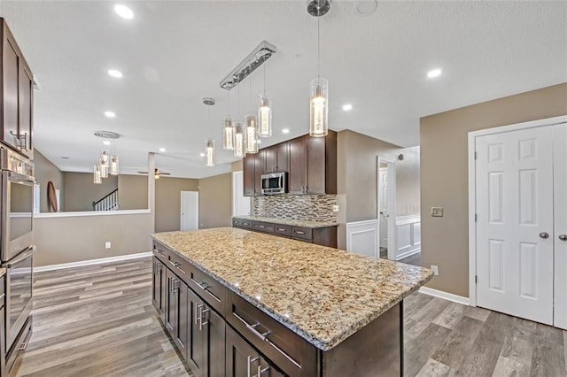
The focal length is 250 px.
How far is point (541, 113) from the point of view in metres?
2.61

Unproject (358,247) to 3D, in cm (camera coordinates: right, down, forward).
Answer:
(133, 104, 442)

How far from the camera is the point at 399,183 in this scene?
5.51 m

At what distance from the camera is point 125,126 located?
158 inches

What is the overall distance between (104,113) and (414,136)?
499cm

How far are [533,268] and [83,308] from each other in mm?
5082

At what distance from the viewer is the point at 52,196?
7.38 m

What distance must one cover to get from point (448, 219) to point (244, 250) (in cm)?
279

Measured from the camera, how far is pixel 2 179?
4.87 feet

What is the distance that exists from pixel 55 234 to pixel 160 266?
367 centimetres

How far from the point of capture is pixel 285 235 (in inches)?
167

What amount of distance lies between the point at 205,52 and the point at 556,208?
12.0ft

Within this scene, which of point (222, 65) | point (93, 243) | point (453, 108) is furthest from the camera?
point (93, 243)

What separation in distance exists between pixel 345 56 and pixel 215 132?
2.87 meters

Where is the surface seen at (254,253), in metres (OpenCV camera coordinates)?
(-0.21, 0.49, 1.86)

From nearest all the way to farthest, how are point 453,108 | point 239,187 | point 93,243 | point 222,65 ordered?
point 222,65 → point 453,108 → point 93,243 → point 239,187

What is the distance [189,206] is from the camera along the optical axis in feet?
35.8

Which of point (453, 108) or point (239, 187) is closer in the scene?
point (453, 108)

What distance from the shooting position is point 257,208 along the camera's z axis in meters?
6.23

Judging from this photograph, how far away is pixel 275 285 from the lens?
3.92 feet

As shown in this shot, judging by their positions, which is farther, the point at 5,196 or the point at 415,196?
the point at 415,196

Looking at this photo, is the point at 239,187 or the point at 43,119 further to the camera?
the point at 239,187

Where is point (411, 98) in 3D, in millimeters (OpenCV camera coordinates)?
(1486, -1044, 2891)
